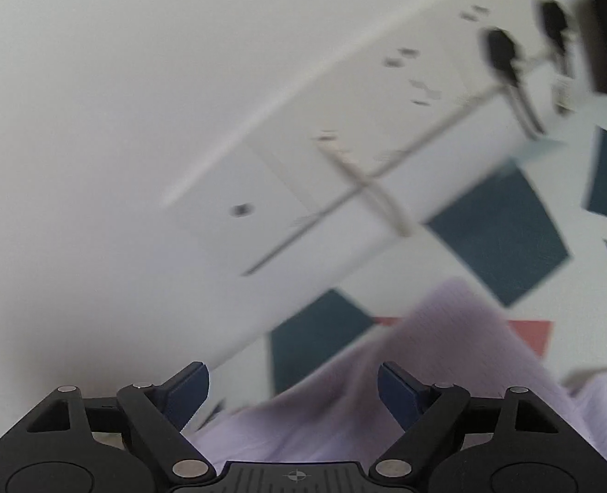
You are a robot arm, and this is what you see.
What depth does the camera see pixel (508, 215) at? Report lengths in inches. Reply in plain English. Maybe 9.4 inches.
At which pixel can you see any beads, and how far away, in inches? I can't tell, because I don't see any beads.
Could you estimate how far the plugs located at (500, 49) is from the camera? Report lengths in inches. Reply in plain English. 8.7 inches from the camera.
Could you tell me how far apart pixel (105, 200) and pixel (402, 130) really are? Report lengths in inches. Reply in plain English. Best guess: 8.6 inches.
